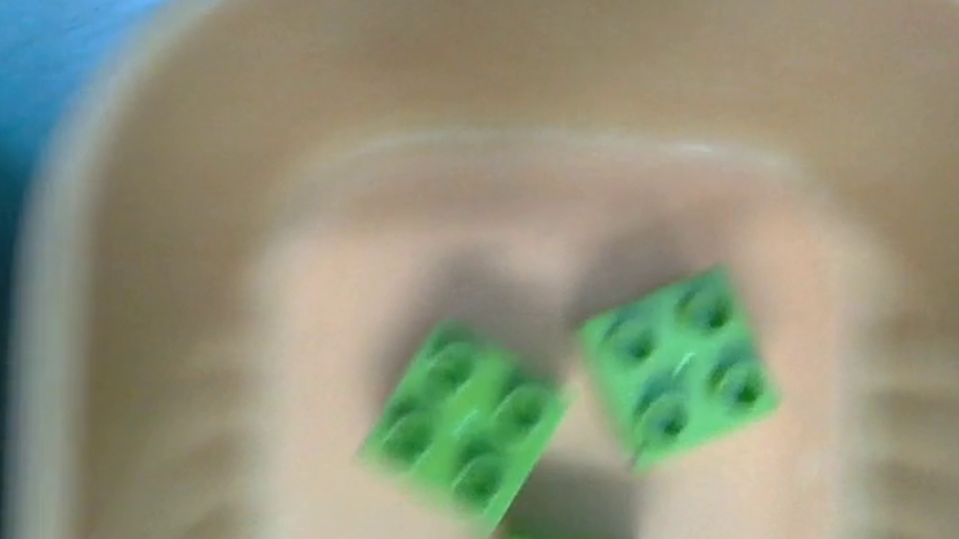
Estimate depth: the green brick at column 675, row 361.
Answer:
14.7 centimeters or so.
Find the true width of the green brick at column 675, row 361.
Answer:
It measures about 3.2 centimeters.
